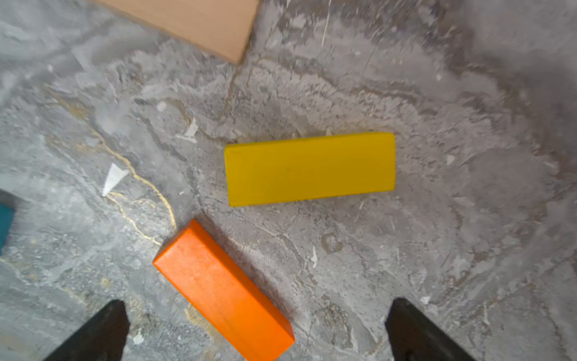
<question>i need the depth for the yellow block near (311, 168)
Report lengths in centimetres.</question>
<answer>14.8 centimetres.</answer>
<question>Taking depth into account, what's the distance between the loose orange block near (224, 294) and the yellow block near (311, 168) in centimetres?</question>
<answer>8.2 centimetres.</answer>
<question>Answer this for the image: the surface at (454, 356) closer to the camera than the surface at (345, 57)?</question>
<answer>Yes.</answer>
<question>depth from camera for the surface at (493, 75)
Report lengths in centimetres.</question>
<answer>17.2 centimetres.</answer>
<question>Can you estimate how far the surface at (454, 356) is from the surface at (272, 333) in centimetres?</question>
<answer>11.3 centimetres.</answer>
